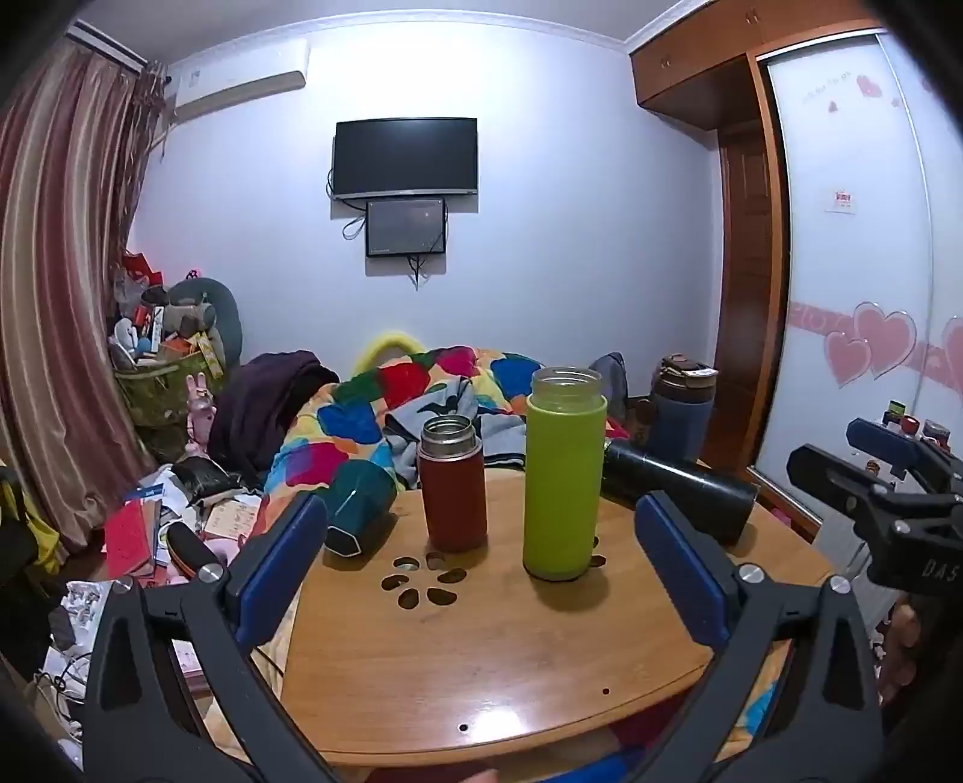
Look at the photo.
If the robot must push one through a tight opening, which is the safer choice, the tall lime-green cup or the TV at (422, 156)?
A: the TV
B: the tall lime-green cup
B: the tall lime-green cup
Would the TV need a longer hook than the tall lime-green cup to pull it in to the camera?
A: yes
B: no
A: yes
